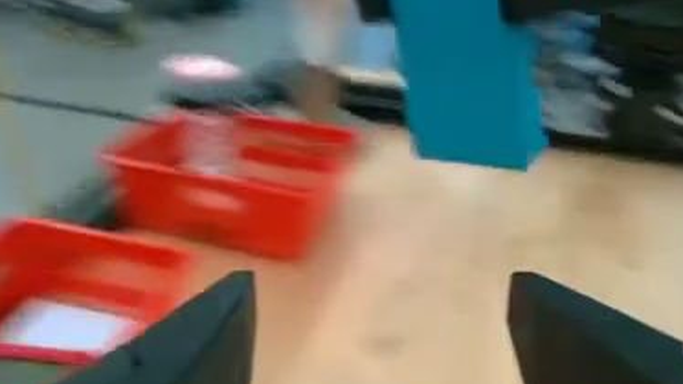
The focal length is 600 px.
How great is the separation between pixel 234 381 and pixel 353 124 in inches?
18.43

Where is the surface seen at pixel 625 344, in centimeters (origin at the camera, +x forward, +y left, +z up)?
(7.6, -3.6, -1.9)

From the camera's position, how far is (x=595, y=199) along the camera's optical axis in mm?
472

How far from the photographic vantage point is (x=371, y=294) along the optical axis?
35.4 centimetres

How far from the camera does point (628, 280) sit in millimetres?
378

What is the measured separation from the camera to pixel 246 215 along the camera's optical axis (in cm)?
36.8

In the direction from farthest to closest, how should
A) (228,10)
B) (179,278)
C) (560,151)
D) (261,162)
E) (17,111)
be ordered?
(228,10) → (17,111) → (560,151) → (261,162) → (179,278)

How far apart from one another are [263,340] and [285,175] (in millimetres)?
170

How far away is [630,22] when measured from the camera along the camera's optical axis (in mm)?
538

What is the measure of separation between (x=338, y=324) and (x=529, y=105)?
206 mm

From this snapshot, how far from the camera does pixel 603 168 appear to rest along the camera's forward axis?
525 millimetres

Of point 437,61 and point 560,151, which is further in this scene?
point 560,151

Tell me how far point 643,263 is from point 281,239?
23.8 centimetres

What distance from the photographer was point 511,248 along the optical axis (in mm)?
404

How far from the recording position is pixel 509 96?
149 millimetres

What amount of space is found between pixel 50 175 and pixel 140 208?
2.041 metres

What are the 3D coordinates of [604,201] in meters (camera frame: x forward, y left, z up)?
(0.472, -0.207, -0.007)

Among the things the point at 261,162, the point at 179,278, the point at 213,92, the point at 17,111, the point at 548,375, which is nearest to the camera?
the point at 548,375

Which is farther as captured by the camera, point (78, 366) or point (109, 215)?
point (109, 215)

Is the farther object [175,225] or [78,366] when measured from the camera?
[175,225]

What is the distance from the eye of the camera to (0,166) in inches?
88.09

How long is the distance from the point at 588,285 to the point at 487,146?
25.1 centimetres

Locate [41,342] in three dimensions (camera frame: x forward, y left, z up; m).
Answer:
(0.268, 0.138, -0.069)
